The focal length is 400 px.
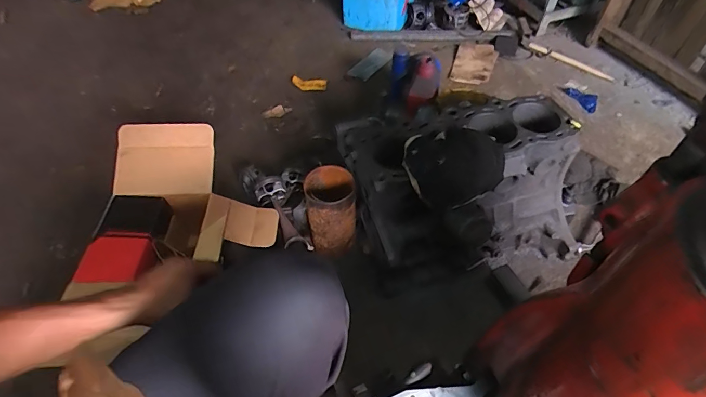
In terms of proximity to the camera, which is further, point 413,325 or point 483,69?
point 483,69

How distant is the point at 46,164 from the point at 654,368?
1.349 meters

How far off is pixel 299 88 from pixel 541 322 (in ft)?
3.574

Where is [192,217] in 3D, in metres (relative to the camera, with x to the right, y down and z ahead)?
(-0.337, 0.040, 0.841)

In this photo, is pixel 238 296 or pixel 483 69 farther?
pixel 483 69

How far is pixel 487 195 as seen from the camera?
773 millimetres

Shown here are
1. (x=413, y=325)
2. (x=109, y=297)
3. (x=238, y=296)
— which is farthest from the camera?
(x=413, y=325)

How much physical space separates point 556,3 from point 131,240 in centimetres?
139.3

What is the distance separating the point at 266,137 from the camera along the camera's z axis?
1.134 meters

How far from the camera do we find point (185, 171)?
2.711 ft

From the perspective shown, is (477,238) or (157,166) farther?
(157,166)

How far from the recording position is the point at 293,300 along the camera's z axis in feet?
1.141

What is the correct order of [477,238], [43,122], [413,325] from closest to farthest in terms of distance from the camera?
[477,238] → [413,325] → [43,122]

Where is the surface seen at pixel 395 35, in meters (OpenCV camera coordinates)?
(0.149, -0.566, 1.391)

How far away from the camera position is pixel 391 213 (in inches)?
27.63

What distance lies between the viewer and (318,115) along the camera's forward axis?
1180 mm

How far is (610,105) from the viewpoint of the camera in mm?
1164

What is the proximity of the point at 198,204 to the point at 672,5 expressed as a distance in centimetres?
136.4

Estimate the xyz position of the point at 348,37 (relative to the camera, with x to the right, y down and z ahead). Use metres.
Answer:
(-0.016, -0.573, 1.430)

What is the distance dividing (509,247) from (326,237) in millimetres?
389

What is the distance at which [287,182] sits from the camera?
94.9 centimetres

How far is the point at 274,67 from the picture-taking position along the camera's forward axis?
1.254 meters

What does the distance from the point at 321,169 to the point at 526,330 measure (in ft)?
1.735
